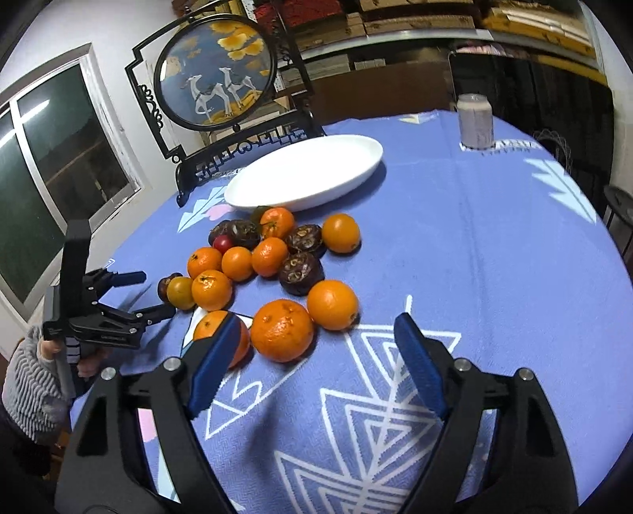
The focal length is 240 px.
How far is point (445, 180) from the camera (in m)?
0.276
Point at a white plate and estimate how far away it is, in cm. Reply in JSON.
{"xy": [306, 174], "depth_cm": 39.0}
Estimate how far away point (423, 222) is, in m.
0.229
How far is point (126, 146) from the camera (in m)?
1.011
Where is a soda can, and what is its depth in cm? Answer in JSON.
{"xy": [473, 108], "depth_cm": 27.7}
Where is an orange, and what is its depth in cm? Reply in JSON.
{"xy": [282, 329], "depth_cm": 14.9}
